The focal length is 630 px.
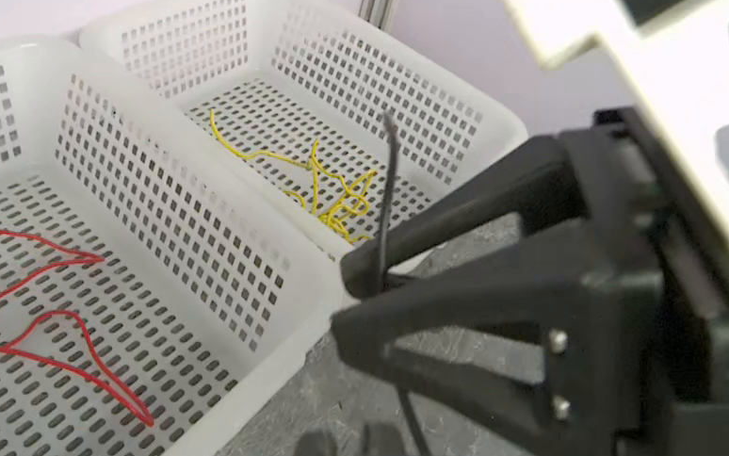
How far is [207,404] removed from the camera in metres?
0.448

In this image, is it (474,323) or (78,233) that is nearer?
(474,323)

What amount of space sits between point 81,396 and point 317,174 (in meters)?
0.282

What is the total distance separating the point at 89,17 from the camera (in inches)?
22.58

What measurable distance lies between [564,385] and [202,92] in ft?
1.852

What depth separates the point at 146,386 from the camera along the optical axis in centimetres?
44.3

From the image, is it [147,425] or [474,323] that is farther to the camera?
[147,425]

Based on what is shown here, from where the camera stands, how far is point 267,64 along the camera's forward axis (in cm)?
71.0

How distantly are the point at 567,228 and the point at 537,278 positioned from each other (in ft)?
0.070

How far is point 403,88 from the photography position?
0.635 m

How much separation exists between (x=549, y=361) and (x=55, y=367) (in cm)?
37.2

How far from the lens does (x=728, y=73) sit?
0.452 feet

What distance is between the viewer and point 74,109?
1.659ft

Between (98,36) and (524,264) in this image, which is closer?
(524,264)

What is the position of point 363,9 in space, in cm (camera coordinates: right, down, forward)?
(-0.3, -29.0, 86.2)

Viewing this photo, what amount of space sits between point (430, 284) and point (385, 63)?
49.5 cm

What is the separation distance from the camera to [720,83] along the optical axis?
13.9 centimetres

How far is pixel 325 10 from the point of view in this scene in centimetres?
65.4

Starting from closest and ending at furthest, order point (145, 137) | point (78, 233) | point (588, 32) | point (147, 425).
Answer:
point (588, 32), point (147, 425), point (145, 137), point (78, 233)

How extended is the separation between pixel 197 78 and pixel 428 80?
240mm

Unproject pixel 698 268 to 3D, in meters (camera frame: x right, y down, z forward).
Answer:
(0.076, 0.007, 0.155)

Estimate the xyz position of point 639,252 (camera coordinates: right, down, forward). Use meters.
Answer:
(0.064, 0.004, 0.157)

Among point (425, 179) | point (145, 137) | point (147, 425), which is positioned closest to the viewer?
point (147, 425)
